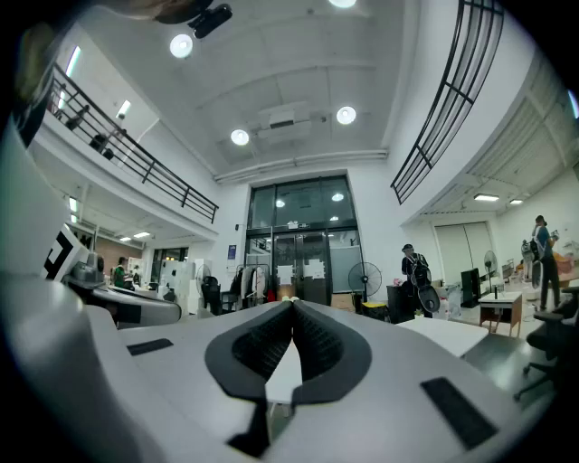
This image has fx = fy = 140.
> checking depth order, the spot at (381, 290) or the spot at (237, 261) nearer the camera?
the spot at (381, 290)
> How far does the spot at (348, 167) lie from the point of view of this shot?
5.0 m
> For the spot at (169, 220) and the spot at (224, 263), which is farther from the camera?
the spot at (224, 263)
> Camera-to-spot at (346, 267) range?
4.3 m
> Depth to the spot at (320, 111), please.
3.9 m
